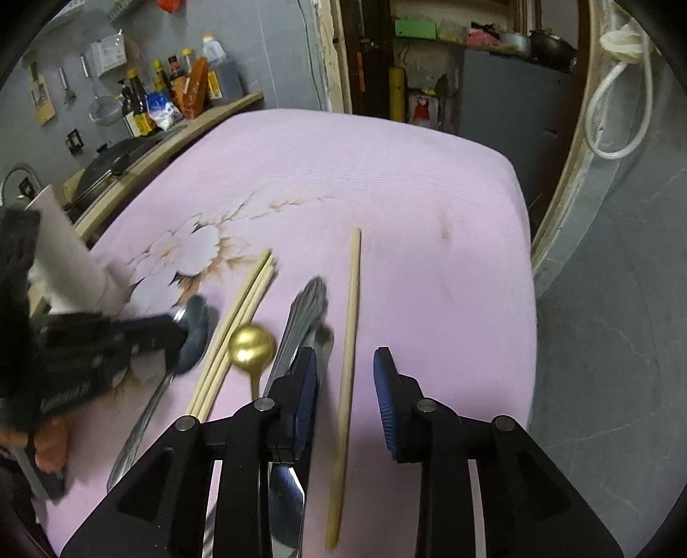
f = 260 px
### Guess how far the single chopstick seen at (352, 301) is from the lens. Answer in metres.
Approximately 0.153 m.

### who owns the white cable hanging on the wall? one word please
unknown

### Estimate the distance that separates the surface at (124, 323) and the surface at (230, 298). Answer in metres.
Approximately 0.078 m.

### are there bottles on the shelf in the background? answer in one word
yes

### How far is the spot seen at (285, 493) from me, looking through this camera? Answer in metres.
Approximately 0.085 m.

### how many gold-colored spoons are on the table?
there is one gold-colored spoon.

